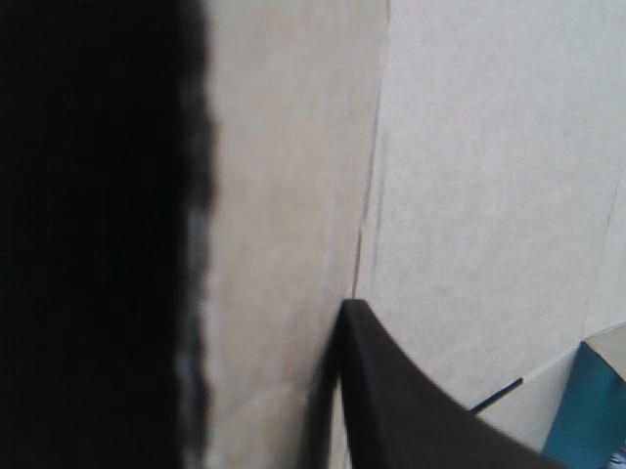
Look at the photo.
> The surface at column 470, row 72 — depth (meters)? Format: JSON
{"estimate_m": 0.144}
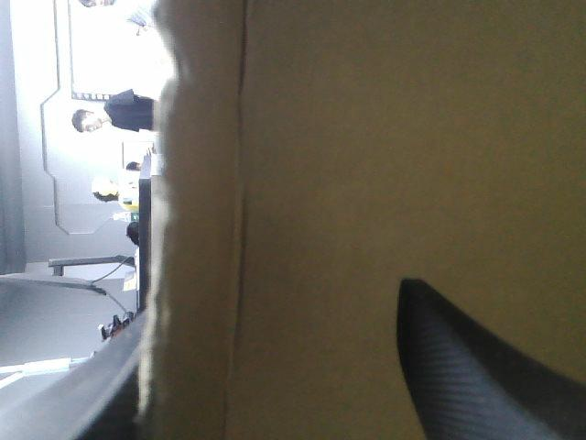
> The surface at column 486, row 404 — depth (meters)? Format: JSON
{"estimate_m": 0.071}
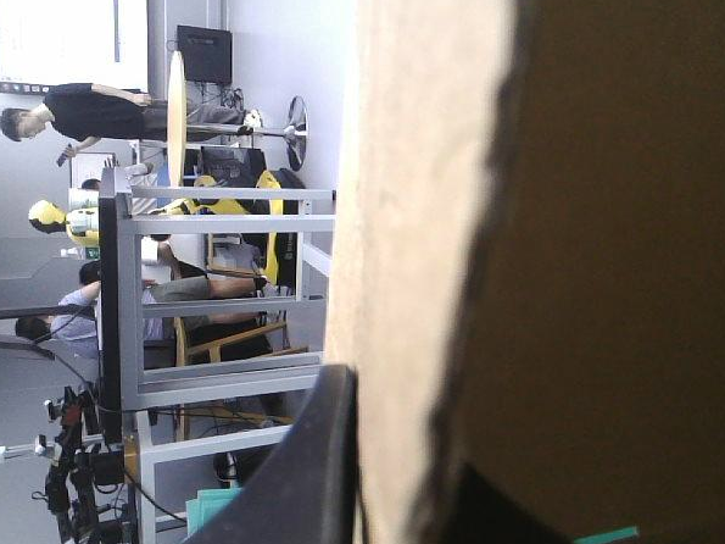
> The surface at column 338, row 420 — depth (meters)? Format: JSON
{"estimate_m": 0.094}
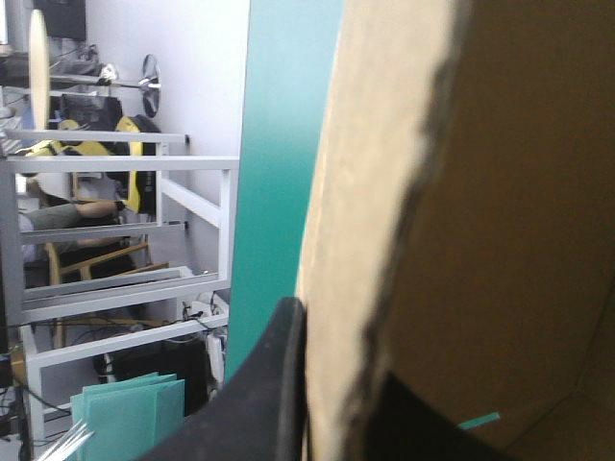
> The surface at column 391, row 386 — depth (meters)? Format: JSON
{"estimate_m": 0.077}
